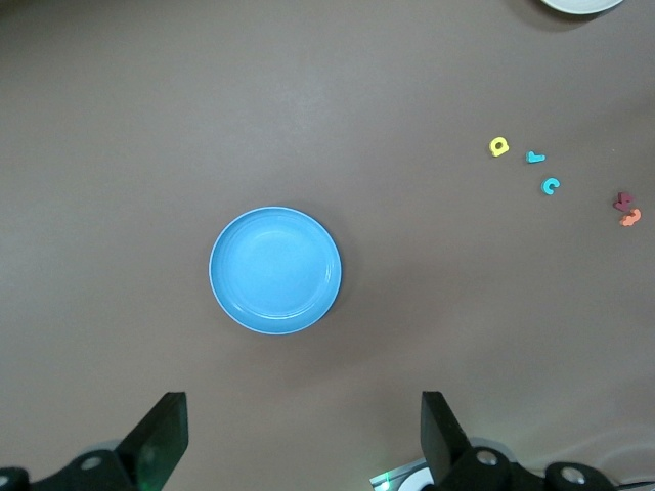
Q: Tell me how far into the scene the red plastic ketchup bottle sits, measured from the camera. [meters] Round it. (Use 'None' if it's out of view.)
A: None
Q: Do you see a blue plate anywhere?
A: yes
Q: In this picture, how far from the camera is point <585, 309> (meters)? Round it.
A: The camera is 0.65 m from point <585, 309>.
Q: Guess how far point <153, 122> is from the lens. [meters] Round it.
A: Point <153, 122> sits about 0.57 m away.
